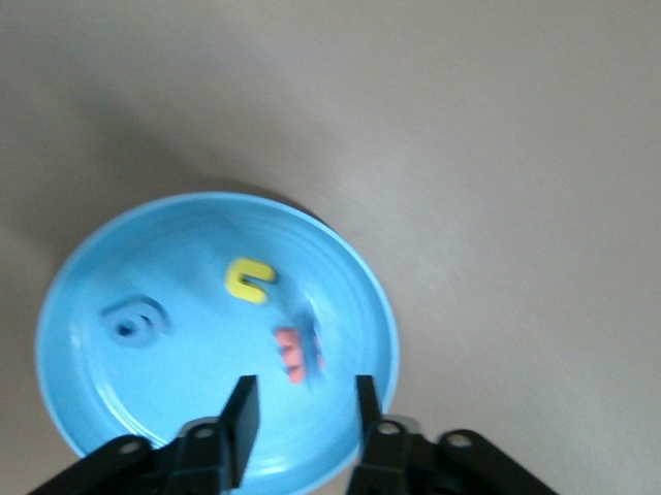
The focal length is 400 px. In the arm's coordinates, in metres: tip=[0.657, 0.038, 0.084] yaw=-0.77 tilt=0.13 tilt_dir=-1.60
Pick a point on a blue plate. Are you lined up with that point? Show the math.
Blue plate: pixel (148, 342)
Where the gripper would land: (301, 318)
Offset right in the picture ≈ -0.091 m
Offset up in the picture ≈ -0.010 m
Picture right, in the arm's axes = (cos(yaw), sin(yaw)) = (cos(-0.77), sin(-0.77)) = (0.718, -0.696)
Picture up, in the arm's axes = (-sin(yaw), cos(yaw)) = (0.696, 0.718)
Move = offset right × picture right + offset up × picture up = -0.091 × (0.718, -0.696) + (-0.010) × (0.696, 0.718) = (-0.072, 0.056) m
Goal = tip + move = (0.657, 0.038) + (-0.072, 0.056) = (0.585, 0.094) m
Distance to move = √((-0.072)² + 0.056²) = 0.091 m
Lined up (within 0.02 m)? 0.091 ≥ 0.02, so no
